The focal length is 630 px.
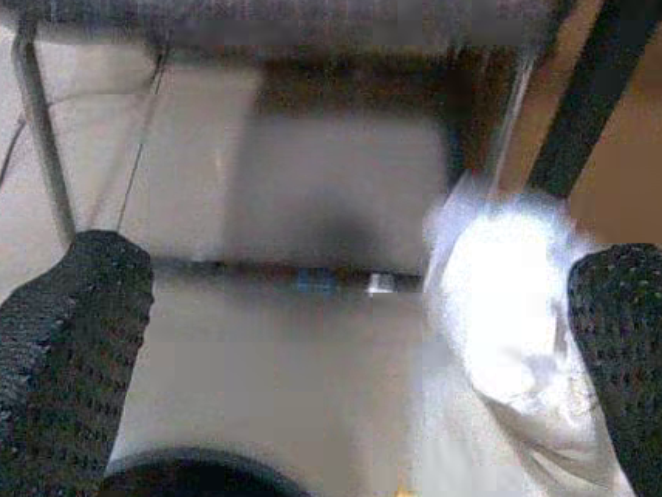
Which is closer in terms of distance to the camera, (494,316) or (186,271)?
(494,316)

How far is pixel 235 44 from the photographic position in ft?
1.62

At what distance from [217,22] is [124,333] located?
429 mm

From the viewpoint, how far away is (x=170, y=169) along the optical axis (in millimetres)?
899

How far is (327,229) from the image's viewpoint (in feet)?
2.79

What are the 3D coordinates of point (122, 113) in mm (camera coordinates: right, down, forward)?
(-324, -209, 953)

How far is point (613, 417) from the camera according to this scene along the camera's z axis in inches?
3.69

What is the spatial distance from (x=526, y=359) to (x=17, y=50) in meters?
0.56

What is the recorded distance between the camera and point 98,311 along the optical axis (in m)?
0.08

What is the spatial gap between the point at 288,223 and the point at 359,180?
0.403 feet

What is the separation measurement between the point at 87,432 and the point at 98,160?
2.946ft

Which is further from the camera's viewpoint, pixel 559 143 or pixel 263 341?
pixel 263 341

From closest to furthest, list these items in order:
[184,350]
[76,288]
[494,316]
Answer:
[76,288]
[494,316]
[184,350]

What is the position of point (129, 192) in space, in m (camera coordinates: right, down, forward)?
(-0.287, -0.079, 0.878)

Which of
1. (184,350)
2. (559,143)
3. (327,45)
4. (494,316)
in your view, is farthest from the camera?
(184,350)

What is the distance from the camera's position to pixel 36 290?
0.261 ft

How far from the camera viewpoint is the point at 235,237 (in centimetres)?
84.3

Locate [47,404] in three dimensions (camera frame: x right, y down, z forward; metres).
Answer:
(-0.030, 0.016, 0.066)

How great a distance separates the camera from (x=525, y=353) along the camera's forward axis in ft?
0.35

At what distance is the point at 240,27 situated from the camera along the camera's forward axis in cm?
47.2

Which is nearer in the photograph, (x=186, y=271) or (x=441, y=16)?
(x=441, y=16)

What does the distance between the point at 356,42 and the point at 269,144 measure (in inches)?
17.81

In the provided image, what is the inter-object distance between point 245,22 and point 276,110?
49.1cm
